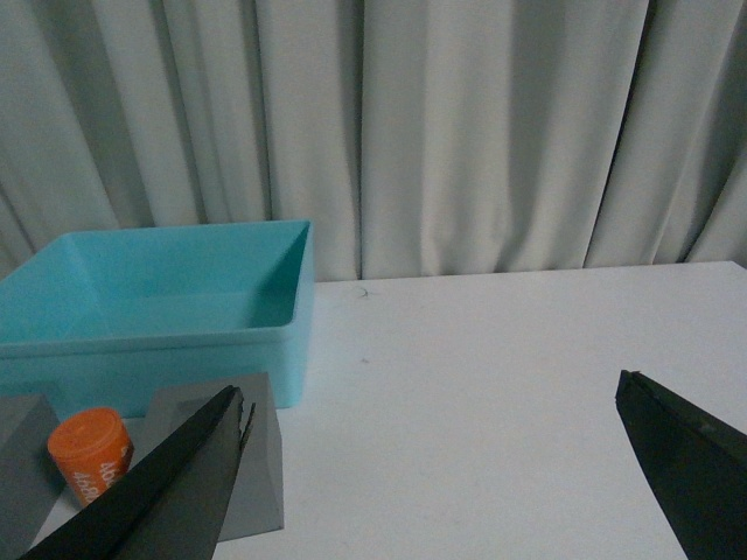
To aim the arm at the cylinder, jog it 0.203 metres left and 0.190 metres down.
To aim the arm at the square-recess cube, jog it 0.087 metres left and 0.205 metres down.
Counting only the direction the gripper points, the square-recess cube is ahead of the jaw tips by 0.131 metres.
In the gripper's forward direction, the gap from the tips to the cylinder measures 0.141 metres.
